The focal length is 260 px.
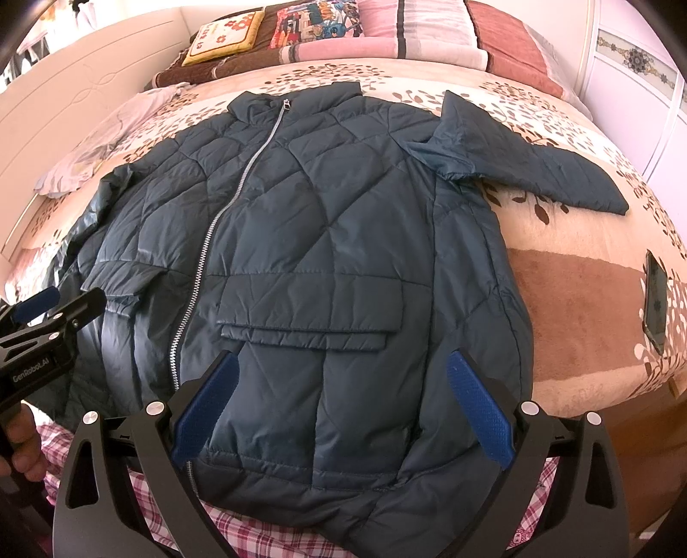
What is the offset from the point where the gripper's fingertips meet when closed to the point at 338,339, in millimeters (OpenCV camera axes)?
(-3, 3, 48)

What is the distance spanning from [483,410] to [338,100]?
465 mm

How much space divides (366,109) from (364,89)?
0.737 feet

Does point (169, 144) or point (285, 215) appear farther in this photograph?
point (169, 144)

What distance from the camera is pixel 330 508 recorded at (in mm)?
139

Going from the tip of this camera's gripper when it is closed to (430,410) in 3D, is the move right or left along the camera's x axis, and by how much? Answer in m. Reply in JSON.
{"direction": "right", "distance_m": 0.059}

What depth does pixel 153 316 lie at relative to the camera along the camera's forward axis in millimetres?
187

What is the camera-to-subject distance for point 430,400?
158 mm

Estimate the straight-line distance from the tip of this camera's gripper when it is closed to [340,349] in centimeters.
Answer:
4.7

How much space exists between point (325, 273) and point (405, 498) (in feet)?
0.58

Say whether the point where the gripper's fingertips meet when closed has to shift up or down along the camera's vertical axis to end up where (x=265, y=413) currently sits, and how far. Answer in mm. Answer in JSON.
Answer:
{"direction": "down", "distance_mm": 55}

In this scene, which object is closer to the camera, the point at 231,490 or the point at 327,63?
the point at 231,490

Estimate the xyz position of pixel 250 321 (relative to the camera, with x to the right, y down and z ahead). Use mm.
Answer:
(-66, 30, 185)

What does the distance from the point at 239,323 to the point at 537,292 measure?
0.870ft

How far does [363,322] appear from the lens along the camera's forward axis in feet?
0.59

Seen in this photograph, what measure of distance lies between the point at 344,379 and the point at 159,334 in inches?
6.20

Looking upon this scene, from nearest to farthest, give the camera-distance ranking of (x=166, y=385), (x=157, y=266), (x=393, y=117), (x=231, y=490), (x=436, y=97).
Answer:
(x=231, y=490), (x=166, y=385), (x=157, y=266), (x=393, y=117), (x=436, y=97)

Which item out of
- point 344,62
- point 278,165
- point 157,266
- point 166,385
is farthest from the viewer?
point 344,62

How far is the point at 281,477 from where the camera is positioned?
0.496 feet

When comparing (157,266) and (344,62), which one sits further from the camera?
(344,62)

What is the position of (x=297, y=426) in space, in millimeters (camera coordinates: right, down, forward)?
(-29, 97, 157)

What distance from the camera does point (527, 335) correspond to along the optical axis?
16.2 cm

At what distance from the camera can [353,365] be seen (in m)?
0.17

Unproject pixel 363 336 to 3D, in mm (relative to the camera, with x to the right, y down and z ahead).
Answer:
(15, 38, 176)

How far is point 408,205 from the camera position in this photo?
23.6 cm

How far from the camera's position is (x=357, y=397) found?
161mm

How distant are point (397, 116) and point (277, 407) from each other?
0.36 m
